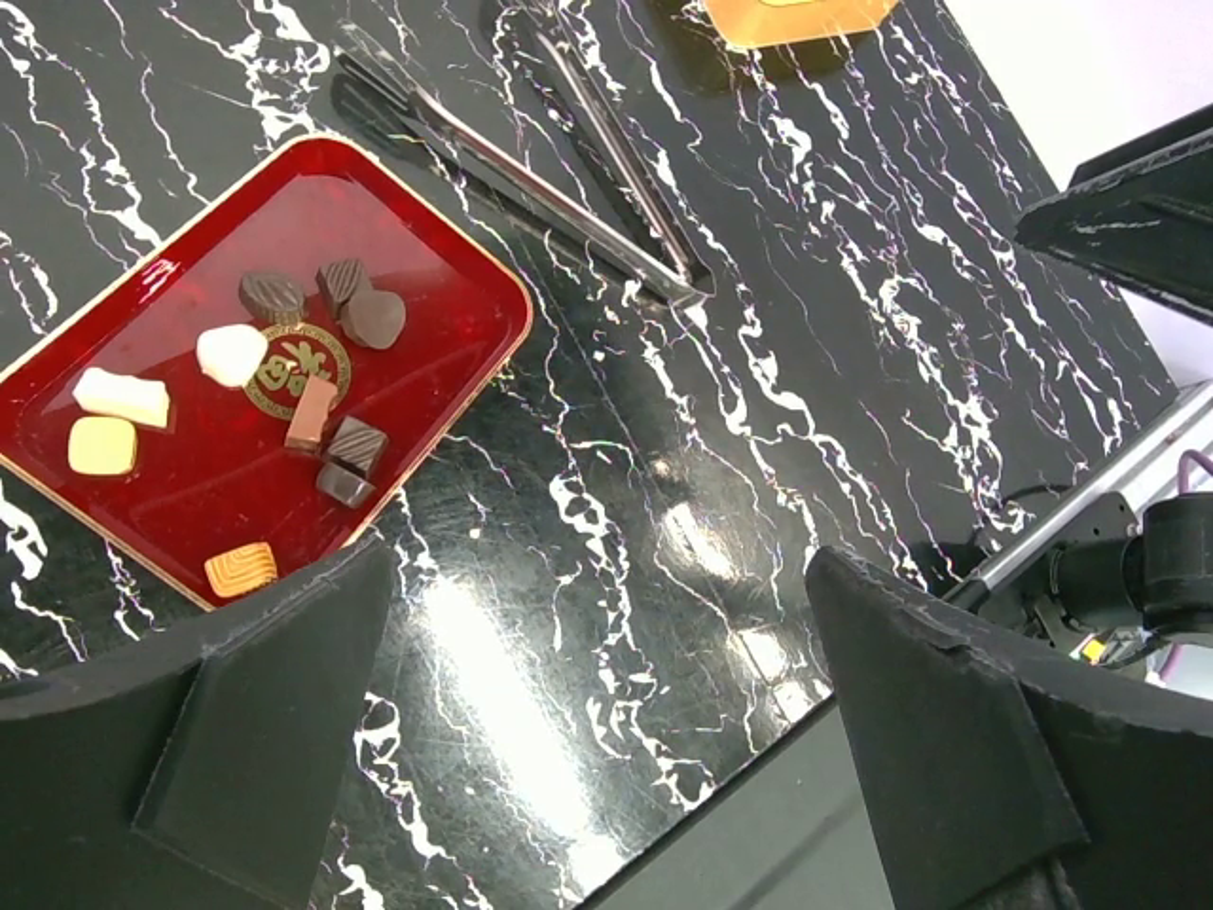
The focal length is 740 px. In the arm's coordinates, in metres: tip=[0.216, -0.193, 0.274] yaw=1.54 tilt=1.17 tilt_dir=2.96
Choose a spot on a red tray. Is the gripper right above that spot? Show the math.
Red tray: pixel (190, 266)
Going straight down, the gripper lands at: (425, 626)
Gap right in the image ≈ -0.138 m
Gap up in the image ≈ 0.180 m
Image right, in the arm's axes = (cos(yaw), sin(yaw)) = (cos(1.54), sin(1.54)) = (0.031, 1.000)
Image up, in the arm's axes = (-sin(yaw), cos(yaw)) = (-1.000, 0.031)
Move = gap right * image right + gap up * image up = -0.138 * (0.031, 1.000) + 0.180 * (-1.000, 0.031) = (-0.184, -0.132) m
New position = tip + move = (0.216, -0.193) + (-0.184, -0.132) = (0.032, -0.325) m
Distance to move = sqrt((-0.184)^2 + (-0.132)^2) = 0.226 m
Lined up (within 0.02 m)? 0.226 >= 0.02, so no
